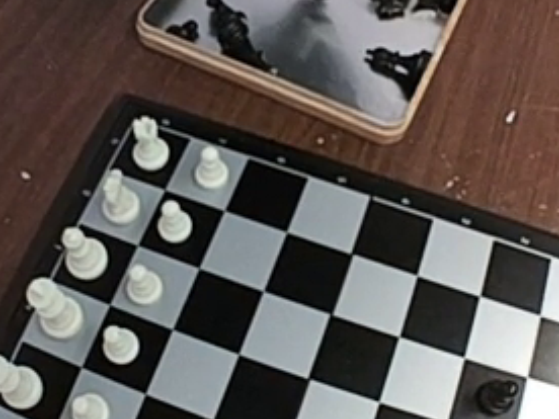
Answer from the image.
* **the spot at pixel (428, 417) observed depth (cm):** 28
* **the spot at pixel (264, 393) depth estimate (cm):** 29
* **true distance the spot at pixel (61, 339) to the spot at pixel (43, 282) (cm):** 4
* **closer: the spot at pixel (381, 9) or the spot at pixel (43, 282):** spot at pixel (43, 282)
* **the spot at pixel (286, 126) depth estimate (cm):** 37
